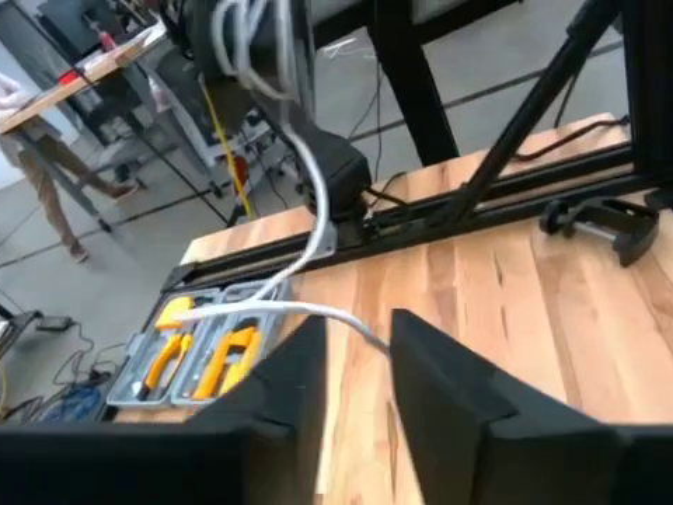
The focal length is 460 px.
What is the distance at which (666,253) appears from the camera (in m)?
0.46

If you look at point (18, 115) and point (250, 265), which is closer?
point (250, 265)

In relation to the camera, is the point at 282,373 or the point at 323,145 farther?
the point at 323,145

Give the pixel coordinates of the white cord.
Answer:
[243,39]

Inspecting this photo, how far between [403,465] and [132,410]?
41.6 centimetres

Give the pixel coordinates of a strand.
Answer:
[321, 213]

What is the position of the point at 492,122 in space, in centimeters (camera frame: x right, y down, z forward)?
(73.0, -60.7, 215.3)

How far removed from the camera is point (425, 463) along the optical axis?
8.3 cm

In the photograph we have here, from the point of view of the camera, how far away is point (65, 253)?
138.73 inches

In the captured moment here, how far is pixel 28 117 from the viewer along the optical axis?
2824 millimetres

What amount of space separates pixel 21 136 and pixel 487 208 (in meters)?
3.38

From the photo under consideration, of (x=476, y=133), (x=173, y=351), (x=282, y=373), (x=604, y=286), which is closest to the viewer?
(x=282, y=373)

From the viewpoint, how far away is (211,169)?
3052 mm

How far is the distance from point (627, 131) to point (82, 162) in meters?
3.64

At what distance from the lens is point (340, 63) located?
3789 millimetres

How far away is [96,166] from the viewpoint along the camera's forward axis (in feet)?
11.16

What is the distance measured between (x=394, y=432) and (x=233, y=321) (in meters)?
0.30

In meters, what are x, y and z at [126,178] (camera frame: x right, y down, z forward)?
(-1.763, -0.618, 3.747)

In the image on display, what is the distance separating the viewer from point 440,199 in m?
0.64
